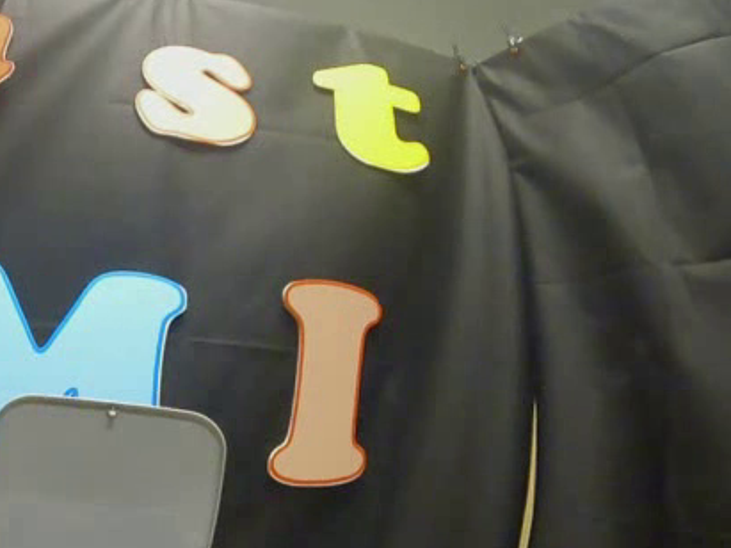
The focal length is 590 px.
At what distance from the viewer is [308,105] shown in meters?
0.896

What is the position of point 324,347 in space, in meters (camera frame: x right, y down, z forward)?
(-0.053, 0.107, 0.728)

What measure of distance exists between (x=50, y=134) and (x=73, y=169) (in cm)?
7.7

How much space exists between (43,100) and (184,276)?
36.5cm

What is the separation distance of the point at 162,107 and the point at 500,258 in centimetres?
57.6

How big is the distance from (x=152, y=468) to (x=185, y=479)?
29 mm

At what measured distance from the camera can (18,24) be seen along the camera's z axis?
727mm

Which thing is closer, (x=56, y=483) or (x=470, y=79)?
(x=56, y=483)

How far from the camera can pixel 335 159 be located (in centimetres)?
86.8

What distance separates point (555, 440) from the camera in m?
0.778

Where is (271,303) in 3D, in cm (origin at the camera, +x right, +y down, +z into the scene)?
(-12.1, 4.3, 71.3)

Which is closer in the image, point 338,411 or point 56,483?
point 56,483

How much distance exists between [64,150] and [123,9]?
0.378 meters

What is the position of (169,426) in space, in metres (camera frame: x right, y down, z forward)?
(-0.145, 0.130, 0.389)

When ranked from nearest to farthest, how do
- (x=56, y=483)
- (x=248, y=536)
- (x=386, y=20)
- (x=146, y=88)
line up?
(x=56, y=483) < (x=248, y=536) < (x=146, y=88) < (x=386, y=20)

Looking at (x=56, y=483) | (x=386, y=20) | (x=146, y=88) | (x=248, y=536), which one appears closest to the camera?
(x=56, y=483)

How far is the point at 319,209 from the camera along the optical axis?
31.90 inches

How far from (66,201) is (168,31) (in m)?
0.431

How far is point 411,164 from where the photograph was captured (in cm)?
93.6

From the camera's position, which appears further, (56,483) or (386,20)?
(386,20)

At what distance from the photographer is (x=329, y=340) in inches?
28.95

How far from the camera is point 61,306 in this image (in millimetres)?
575

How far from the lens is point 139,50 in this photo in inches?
31.43
